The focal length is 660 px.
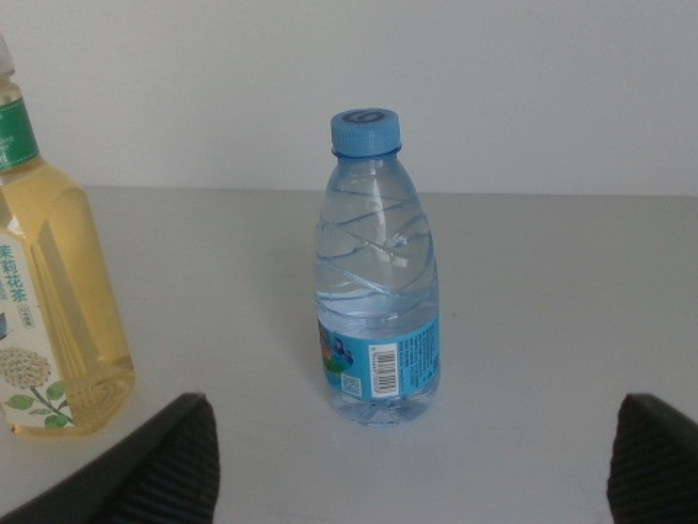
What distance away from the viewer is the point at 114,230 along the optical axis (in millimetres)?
618

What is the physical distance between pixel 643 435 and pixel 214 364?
1.133 feet

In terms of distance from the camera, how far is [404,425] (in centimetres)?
35.6

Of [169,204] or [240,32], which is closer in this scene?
[240,32]

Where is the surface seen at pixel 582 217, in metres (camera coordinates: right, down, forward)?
(0.211, -0.040, 0.590)

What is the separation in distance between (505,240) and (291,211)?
20.7cm

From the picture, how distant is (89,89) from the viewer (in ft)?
2.104

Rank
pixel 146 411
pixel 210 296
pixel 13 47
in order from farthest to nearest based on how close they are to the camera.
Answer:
pixel 13 47 → pixel 210 296 → pixel 146 411

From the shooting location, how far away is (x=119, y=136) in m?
0.660

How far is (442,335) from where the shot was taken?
0.431 metres

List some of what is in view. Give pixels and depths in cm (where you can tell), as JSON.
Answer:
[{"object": "water bottle", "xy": [378, 277]}, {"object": "tea bottle", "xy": [12, 249], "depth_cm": 30.3}]

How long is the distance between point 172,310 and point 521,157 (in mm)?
344

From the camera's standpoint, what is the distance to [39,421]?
0.353m

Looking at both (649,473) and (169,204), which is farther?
(169,204)

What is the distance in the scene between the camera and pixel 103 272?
0.356 meters

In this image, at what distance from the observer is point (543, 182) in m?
0.621

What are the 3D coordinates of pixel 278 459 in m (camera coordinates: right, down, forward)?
(-0.036, 0.101, 0.339)

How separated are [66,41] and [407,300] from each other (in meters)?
0.473
